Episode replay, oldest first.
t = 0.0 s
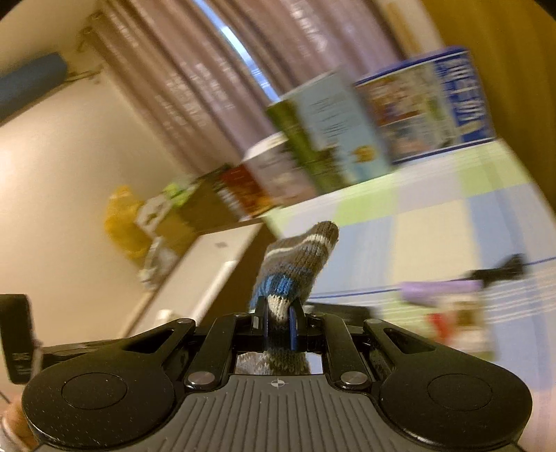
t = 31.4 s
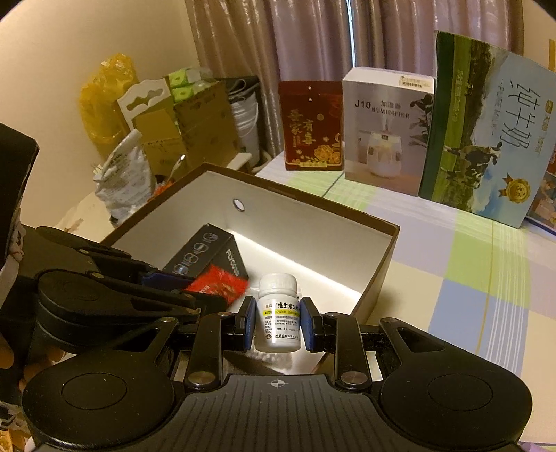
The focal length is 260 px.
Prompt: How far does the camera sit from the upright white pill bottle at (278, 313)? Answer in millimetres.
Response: 129

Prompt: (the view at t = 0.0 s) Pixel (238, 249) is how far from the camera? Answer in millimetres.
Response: 620

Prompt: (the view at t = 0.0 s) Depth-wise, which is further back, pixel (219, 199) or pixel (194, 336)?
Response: pixel (219, 199)

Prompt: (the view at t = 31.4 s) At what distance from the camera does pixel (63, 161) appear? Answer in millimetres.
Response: 997

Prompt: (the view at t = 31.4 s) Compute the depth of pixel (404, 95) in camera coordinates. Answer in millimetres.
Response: 280

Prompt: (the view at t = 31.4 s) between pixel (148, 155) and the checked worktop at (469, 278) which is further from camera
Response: pixel (148, 155)

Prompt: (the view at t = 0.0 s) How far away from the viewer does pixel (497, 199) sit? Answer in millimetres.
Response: 324

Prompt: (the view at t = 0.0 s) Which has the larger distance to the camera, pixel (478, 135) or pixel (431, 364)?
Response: pixel (478, 135)

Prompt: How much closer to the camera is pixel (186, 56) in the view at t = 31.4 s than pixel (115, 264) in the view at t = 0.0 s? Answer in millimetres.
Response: 213

